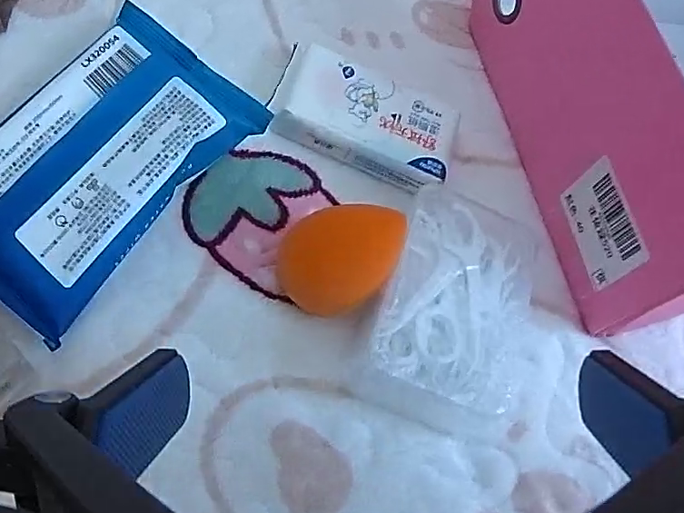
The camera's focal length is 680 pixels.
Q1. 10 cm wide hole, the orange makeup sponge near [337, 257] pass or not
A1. Yep

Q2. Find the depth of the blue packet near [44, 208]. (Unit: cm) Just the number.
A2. 23.2

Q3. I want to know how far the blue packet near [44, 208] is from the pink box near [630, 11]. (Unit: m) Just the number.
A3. 0.244

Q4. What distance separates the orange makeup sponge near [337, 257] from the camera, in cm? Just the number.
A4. 24.8

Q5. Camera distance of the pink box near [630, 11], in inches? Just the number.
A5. 10.2

